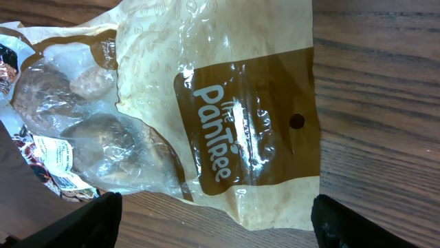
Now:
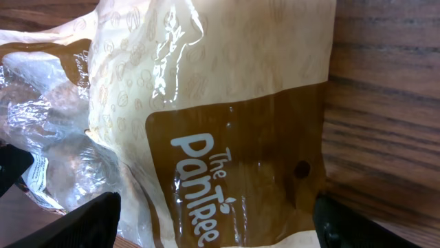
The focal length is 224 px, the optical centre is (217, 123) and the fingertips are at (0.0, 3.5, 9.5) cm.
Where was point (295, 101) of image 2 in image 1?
[287, 62]
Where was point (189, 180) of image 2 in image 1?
[207, 122]
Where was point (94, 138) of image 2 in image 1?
[125, 107]
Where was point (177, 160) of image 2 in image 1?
[199, 107]
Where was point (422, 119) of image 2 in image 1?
[392, 72]
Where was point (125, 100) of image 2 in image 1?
[156, 67]
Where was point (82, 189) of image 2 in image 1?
[111, 160]
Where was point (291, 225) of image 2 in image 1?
[289, 169]
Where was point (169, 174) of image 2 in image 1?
[193, 119]
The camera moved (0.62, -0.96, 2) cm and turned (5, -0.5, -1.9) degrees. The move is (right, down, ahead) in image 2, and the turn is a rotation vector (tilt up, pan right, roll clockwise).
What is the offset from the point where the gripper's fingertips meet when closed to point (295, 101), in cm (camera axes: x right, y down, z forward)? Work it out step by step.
Same point in image 1: (287, 62)
Lens distortion: small
Corrected for the turn = (287, 62) rotated by (-5, 0.5, 1.9) degrees = (289, 85)
Parallax in y = 85 − 101 = -16 px
Pixels from centre = 85 − 123 = -38 px
Depth = (focal length × move down − pixels from centre × move ahead) / parallax = (224 × (-0.96) − (-38) × 2) / (-16) = (-215.04 − (-76)) / (-16) = -139.04 / (-16) = 8.7 cm
Right of the camera = (x − centre x) × depth / focal length = (295 − 217) × 8.7 / 224 = 3.0 cm
Down from the camera = (y − centre y) × depth / focal length = (101 − 123) × 8.7 / 224 = -0.9 cm
From the fingertips = (right, down, depth) − fingertips = (3.0, -0.9, 8.7) − (0.0, 3.5, 9.5) = (3.0, -4.4, -0.8) cm
Is that point where the fingertips would close? no
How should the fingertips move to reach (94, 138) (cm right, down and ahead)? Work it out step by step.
Same point in image 1: (125, 107)
Lens distortion: small
Corrected for the turn = (125, 107) rotated by (-5, 0.5, 1.9) degrees = (128, 124)
Parallax in x = 128 − 94 = 34 px
Pixels from centre = 128 − 217 = -89 px
Depth = (focal length × move right − pixels from centre × move ahead) / parallax = (224 × 0.62 − (-89) × 2) / 34 = (138.88 − (-178)) / 34 = 316.88 / 34 = 9.3 cm
Right of the camera = (x − centre x) × depth / focal length = (94 − 217) × 9.3 / 224 = -5.1 cm
Down from the camera = (y − centre y) × depth / focal length = (138 − 123) × 9.3 / 224 = 0.6 cm
From the fingertips = (right, down, depth) − fingertips = (-5.1, 0.6, 9.3) − (0.0, 3.5, 9.5) = (-5.1, -2.9, -0.2) cm
Is that point where the fingertips would close? no
